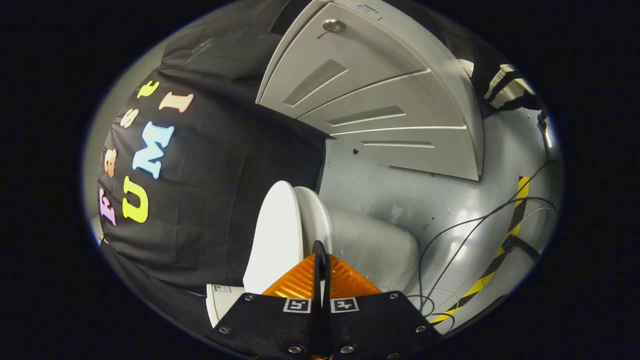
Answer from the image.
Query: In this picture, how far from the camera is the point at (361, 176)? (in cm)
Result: 66.7 cm.
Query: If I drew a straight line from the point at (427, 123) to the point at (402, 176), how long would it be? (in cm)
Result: 36.7 cm.
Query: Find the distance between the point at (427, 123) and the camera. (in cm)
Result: 17.9 cm.
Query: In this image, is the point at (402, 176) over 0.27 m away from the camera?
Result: Yes.
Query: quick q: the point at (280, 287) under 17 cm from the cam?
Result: Yes.
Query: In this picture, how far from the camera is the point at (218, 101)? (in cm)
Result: 72.4 cm.
